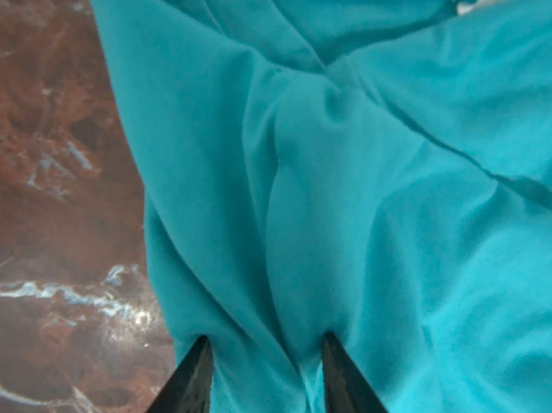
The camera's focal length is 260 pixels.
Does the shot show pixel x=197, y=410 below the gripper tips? yes
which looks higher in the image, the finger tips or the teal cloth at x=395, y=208 the teal cloth at x=395, y=208
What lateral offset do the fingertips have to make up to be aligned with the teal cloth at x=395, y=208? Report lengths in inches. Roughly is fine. right by 2
